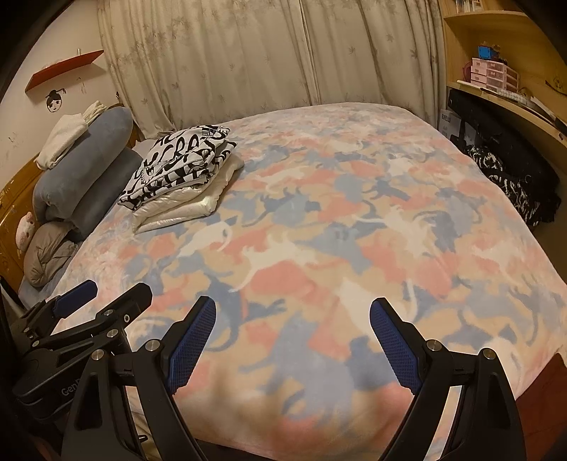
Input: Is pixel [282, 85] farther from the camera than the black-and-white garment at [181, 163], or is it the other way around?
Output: Pixel [282, 85].
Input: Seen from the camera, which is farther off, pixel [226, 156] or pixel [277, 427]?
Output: Pixel [226, 156].
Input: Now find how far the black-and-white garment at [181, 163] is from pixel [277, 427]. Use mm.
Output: Roughly 592 millimeters.
